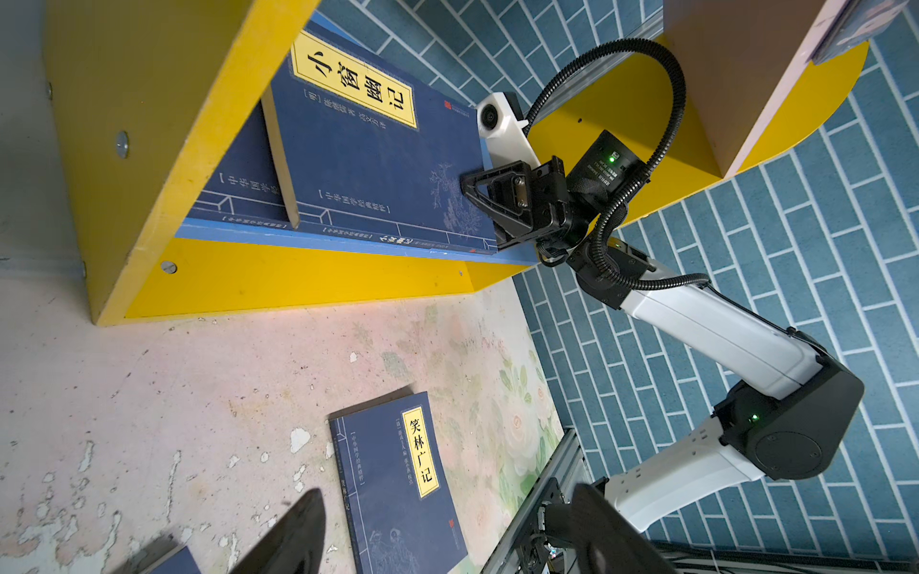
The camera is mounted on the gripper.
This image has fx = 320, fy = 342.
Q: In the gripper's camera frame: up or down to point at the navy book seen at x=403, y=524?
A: down
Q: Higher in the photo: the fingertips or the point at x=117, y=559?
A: The fingertips
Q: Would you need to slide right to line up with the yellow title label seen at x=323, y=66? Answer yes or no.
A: No
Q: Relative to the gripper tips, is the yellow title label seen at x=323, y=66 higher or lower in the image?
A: Higher
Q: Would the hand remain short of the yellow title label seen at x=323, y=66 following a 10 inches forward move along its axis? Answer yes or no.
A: No
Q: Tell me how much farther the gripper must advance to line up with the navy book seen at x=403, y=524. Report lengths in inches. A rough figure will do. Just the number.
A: 6
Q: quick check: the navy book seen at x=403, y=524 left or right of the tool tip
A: left
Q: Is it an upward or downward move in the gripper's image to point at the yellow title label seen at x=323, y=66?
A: up
